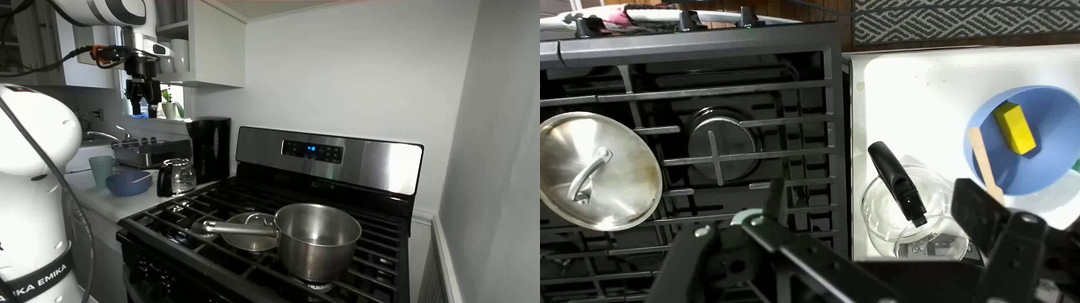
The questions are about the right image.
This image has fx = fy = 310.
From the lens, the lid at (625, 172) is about 18 inches away.
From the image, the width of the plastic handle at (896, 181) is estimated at 1 inch.
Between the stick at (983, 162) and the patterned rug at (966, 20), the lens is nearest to the stick.
